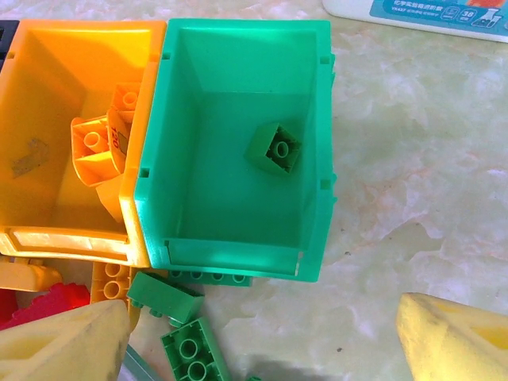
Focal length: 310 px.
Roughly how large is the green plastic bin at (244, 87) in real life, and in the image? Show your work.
Physical size ~ 18.4 cm
Edges: (232, 273), (241, 21)
Apparent size = sqrt((241 - 232)**2 + (273 - 21)**2) = 252 px
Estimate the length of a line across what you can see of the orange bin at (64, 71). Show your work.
Physical size ~ 18.3 cm
Edges: (69, 258), (84, 21)
Apparent size = sqrt((84 - 69)**2 + (258 - 21)**2) = 237 px
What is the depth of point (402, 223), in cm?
25.2
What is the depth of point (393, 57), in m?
0.296
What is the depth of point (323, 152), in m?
0.193
